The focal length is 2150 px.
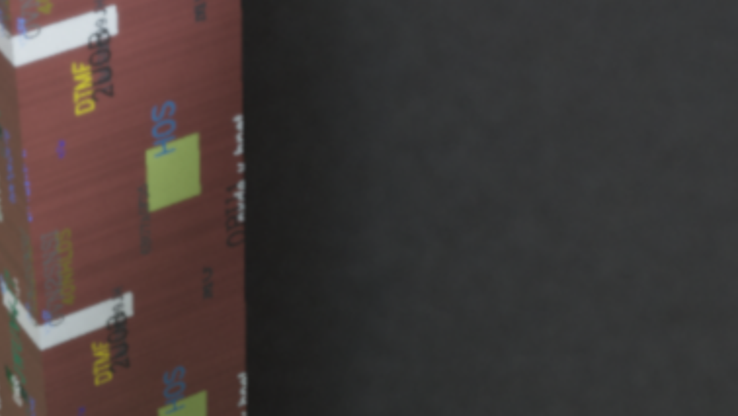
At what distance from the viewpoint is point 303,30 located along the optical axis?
392mm

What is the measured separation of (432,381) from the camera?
416mm

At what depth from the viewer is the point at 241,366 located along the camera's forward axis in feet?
1.317

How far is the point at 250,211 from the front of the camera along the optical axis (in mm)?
428

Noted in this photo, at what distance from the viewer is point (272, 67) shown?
1.321 feet

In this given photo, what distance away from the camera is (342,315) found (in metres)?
0.425

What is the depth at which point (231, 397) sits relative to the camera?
0.405 m

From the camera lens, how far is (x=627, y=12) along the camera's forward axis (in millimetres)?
341
